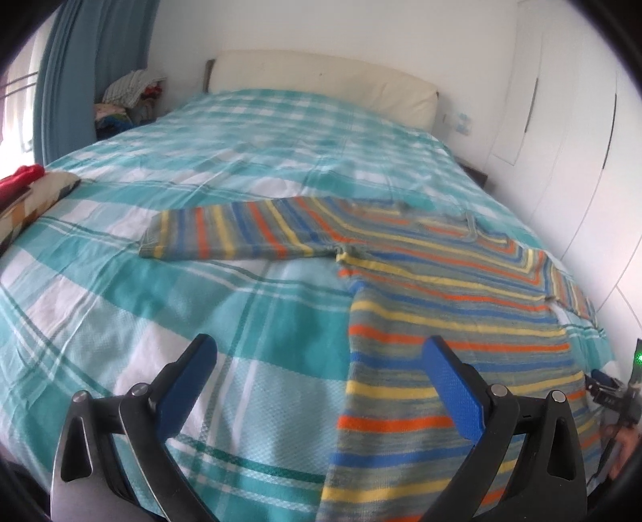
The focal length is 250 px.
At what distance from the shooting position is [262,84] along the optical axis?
126.5 cm

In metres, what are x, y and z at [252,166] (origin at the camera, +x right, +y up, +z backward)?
(-0.138, 0.210, -0.480)

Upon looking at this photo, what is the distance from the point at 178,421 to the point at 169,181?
44.1 centimetres

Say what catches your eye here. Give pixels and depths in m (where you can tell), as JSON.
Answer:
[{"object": "cream headboard", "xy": [321, 84], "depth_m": 1.265}, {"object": "striped sweater", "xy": [450, 305], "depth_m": 0.249}, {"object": "blue curtain", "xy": [80, 60]}]

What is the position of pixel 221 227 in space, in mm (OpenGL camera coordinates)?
(-121, 50, -292)

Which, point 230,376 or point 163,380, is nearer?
point 163,380

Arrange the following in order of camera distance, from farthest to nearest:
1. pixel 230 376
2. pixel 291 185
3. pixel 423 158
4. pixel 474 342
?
pixel 423 158
pixel 291 185
pixel 474 342
pixel 230 376

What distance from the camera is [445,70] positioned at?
48.27 inches

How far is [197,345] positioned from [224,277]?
0.475ft

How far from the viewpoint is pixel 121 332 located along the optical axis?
153 mm

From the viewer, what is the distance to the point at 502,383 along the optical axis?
171mm

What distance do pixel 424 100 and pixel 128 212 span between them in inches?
68.49

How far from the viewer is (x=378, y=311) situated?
0.215m

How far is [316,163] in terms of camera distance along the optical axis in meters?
0.573

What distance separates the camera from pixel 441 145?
1243 mm

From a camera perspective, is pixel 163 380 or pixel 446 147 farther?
pixel 446 147

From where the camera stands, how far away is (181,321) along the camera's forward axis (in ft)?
0.585

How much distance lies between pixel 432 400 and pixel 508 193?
6.099 feet
